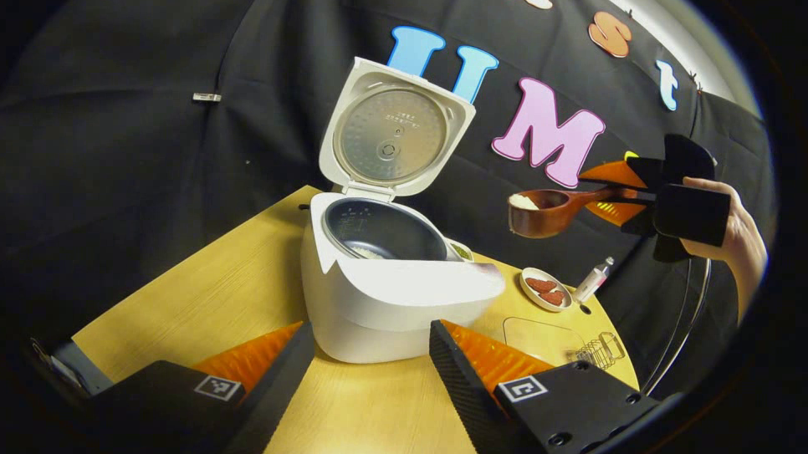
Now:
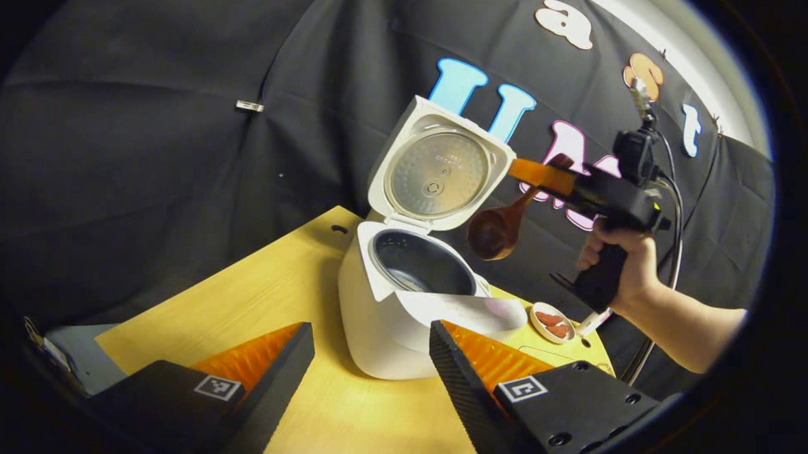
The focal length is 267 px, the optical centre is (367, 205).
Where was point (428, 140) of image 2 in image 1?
[374, 100]
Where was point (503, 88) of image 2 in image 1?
[462, 50]
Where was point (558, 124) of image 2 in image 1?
[525, 82]
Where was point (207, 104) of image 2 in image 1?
[164, 100]
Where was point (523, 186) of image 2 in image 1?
[495, 146]
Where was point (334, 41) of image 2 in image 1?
[285, 23]
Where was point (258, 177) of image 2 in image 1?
[225, 167]
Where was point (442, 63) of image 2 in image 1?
[397, 31]
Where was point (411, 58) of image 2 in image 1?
[366, 31]
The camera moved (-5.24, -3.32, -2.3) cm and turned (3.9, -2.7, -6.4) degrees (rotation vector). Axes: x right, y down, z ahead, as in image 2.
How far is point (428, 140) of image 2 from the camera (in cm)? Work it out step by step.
In image 1: (374, 100)
Lens distortion: too large to triangulate
Depth by eye ≈ 41.9 cm
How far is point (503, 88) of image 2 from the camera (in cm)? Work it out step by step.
In image 1: (462, 50)
Lens distortion: too large to triangulate
Depth by eye ≈ 68.5 cm
